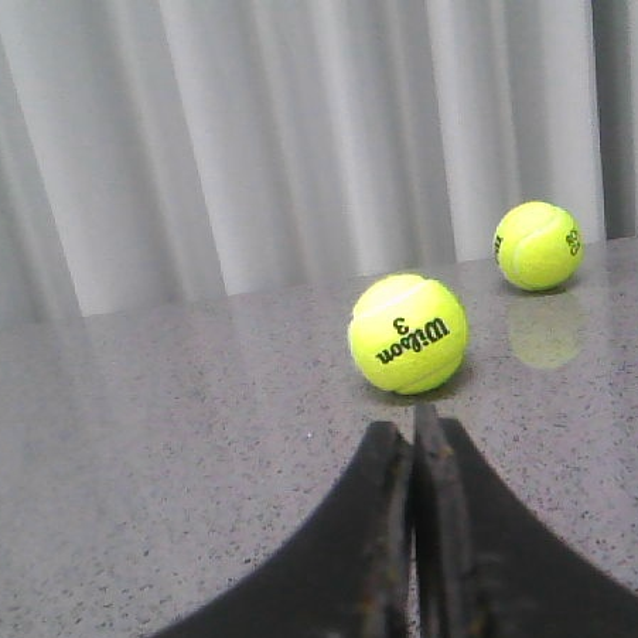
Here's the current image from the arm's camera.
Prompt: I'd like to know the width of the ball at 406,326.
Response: Something like 6.5 cm.

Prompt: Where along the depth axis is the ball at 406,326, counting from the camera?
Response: I'd say 36.8 cm.

